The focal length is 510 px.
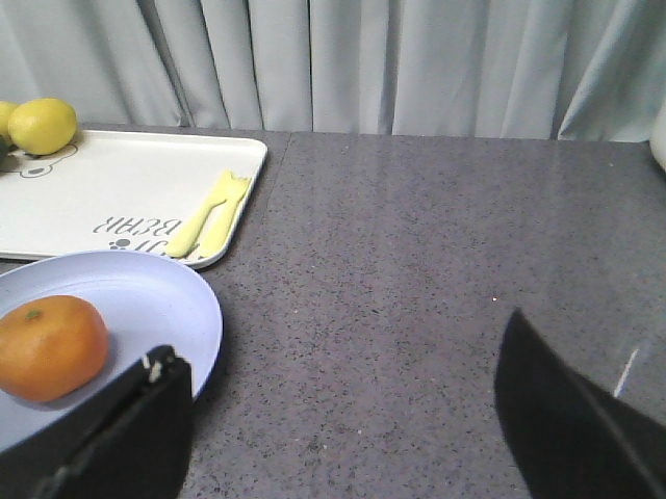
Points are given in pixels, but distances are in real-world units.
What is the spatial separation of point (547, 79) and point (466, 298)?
14.41 inches

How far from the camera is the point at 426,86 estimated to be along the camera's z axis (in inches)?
26.85

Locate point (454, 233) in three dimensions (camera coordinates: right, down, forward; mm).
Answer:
(129, -4, 530)

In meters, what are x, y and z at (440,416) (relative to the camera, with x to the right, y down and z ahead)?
(0.076, 0.123, 0.355)

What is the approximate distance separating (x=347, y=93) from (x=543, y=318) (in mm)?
410

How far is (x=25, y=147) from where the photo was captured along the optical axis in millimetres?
629

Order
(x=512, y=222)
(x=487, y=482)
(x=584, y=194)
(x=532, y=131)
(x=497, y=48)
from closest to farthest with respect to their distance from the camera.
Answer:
1. (x=487, y=482)
2. (x=512, y=222)
3. (x=584, y=194)
4. (x=497, y=48)
5. (x=532, y=131)

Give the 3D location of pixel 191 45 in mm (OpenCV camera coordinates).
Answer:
(-179, -250, 670)

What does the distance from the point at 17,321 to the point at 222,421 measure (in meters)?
0.15

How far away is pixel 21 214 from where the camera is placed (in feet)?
1.80

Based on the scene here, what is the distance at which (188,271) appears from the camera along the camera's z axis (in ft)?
1.41

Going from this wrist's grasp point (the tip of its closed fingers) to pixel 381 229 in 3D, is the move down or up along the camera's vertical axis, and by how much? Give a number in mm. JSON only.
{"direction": "up", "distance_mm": 41}

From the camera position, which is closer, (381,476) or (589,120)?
(381,476)

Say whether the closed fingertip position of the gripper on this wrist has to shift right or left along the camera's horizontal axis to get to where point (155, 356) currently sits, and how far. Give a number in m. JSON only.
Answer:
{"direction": "left", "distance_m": 0.039}

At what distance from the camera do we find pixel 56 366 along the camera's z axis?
0.33 m

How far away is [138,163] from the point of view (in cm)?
63.8

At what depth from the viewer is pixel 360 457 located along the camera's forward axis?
1.083 ft

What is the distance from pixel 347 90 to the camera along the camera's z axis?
2.300ft

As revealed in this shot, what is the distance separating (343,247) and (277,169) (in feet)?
0.58

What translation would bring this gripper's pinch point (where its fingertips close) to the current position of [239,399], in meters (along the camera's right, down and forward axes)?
(-0.067, 0.084, 0.250)

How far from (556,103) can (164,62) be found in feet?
1.71

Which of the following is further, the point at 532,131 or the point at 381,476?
the point at 532,131

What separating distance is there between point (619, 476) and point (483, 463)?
0.29 m

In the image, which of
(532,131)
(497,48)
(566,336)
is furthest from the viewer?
(532,131)

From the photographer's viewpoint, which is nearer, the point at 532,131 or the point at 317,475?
the point at 317,475

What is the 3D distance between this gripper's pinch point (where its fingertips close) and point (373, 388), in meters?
0.27

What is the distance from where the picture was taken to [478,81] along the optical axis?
26.69 inches
